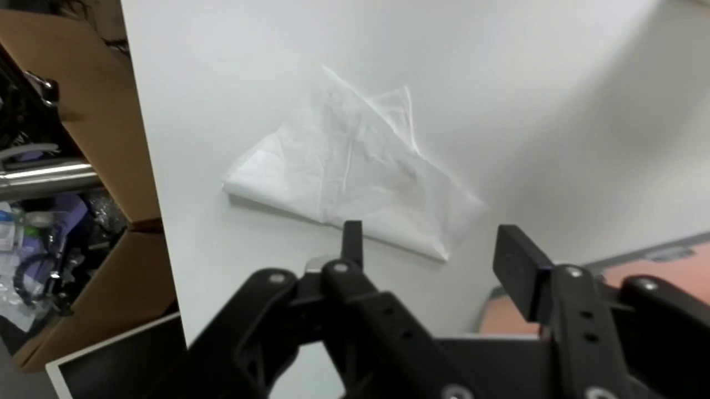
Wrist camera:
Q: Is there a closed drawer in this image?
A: No.
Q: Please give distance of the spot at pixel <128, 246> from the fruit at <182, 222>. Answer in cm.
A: Not in the image.
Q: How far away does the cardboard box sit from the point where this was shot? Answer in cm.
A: Approx. 103.8 cm.
